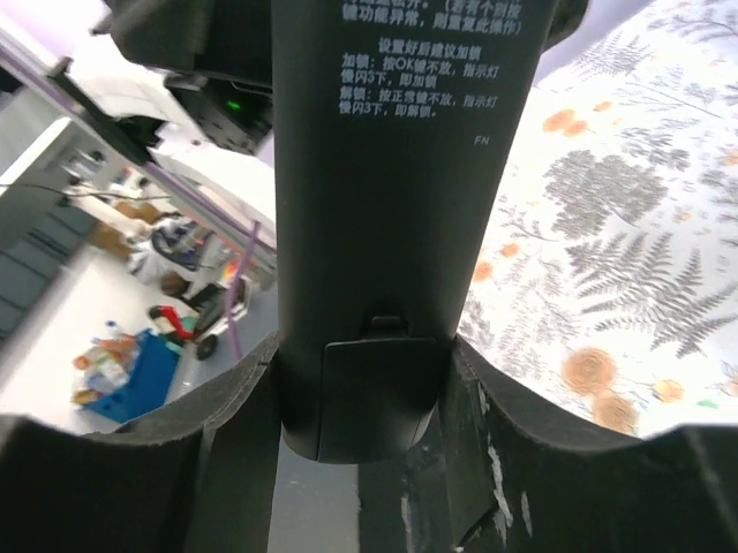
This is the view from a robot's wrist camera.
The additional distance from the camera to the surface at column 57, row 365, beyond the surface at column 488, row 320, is 162.8 centimeters.
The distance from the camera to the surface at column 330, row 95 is 7.8 centimeters.
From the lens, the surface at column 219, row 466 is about 7.1 centimeters away.
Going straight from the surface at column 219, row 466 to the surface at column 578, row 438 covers 5.4 centimeters.
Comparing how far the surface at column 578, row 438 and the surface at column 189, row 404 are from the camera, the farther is the surface at column 189, row 404.
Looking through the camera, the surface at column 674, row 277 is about 35.4 centimeters away.
